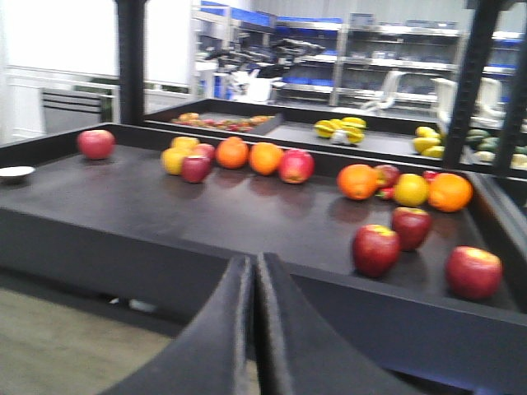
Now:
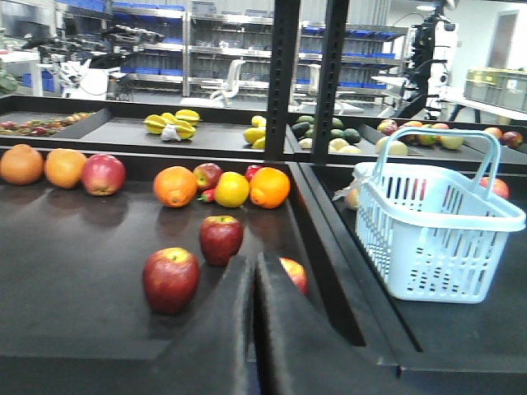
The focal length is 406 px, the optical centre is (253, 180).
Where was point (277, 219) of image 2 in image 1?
[456, 222]
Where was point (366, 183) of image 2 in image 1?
out of view
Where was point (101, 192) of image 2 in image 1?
[293, 180]
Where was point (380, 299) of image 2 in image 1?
out of view
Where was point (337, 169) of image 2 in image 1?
[519, 182]
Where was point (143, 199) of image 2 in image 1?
[325, 190]
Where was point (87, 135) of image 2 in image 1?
[269, 134]
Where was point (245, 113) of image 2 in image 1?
[411, 123]
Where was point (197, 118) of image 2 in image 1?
[362, 125]
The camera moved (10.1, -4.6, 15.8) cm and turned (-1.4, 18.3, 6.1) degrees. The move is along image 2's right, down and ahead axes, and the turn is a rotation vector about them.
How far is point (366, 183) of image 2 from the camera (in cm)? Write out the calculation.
Same point in image 1: out of view, so can't triangulate
Depth ≈ 68.2 cm
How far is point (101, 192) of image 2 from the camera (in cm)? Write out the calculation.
Same point in image 1: (293, 180)
Lens distortion: small
With the camera's turn undone = (293, 180) rotated by (1.4, -18.3, -6.1) degrees = (161, 173)
Shift in x = 161 − 101 = 60 px
Pixels from centre = 161 − 253 = -92 px
Depth = (focal length × move right − pixels from centre × move ahead) / shift = (406 × 10.1 − (-92) × 15.8) / 60 = (4100.6 − (-1453.6)) / 60 = 5554.2 / 60 = 92.6 cm
